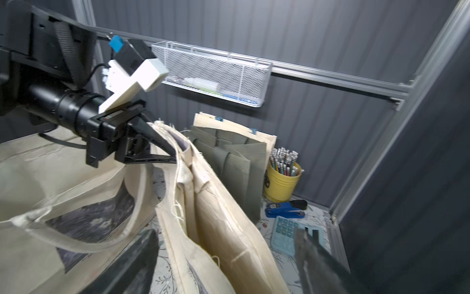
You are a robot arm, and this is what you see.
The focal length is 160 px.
how far is the handle near <36, 229> away from the gripper tips
Round it. Use a full sentence.
Answer: Right now, the handle near <36, 229> is 29 centimeters from the gripper tips.
how far is the green bag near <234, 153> in front of gripper along the direction its pointing
Round it. Use a full sentence.
Answer: The forward distance from the fingertips along the tool axis to the green bag is 27 centimeters.
Measure the sideways offset of the green bag from the jaws. Round it. Use a full sentence.
Answer: The lateral offset of the green bag from the gripper fingertips is 1 centimeter right.
